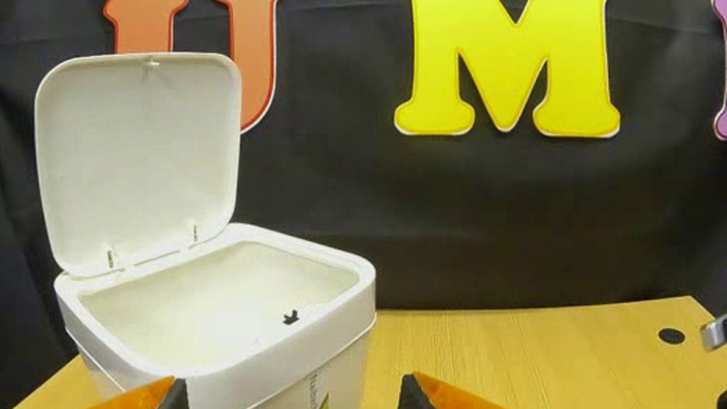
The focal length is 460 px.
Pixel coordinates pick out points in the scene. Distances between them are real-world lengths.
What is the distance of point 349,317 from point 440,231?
38.5 cm

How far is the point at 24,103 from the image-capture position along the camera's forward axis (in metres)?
0.590

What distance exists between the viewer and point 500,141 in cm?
61.3

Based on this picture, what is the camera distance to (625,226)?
640 mm

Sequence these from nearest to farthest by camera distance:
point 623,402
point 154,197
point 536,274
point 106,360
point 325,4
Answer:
point 106,360
point 154,197
point 623,402
point 325,4
point 536,274

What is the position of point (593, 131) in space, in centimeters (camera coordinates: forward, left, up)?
(59.7, -34.6, 12.0)

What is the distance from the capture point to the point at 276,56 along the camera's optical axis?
1.950 feet

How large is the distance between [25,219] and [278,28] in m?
0.594

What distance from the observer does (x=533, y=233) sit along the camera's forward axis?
2.149 ft

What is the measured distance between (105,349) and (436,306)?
1.867ft

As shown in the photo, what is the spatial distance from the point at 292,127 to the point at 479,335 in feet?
1.476

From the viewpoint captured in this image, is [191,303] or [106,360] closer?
[106,360]

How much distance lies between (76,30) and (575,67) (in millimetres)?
791

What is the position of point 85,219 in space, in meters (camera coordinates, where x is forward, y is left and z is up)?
(0.290, 0.208, -0.014)

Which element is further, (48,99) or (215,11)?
(215,11)

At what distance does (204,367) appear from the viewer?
204mm

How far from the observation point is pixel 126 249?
1.078 feet

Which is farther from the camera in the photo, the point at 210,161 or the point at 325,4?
the point at 325,4

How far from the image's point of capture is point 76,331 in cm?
25.9

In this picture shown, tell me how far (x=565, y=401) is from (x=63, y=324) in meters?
0.898

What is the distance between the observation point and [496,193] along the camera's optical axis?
0.636 m

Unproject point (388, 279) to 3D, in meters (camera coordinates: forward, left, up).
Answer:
(0.695, -0.041, -0.135)

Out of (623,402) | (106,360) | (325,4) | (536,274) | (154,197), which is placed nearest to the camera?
(106,360)
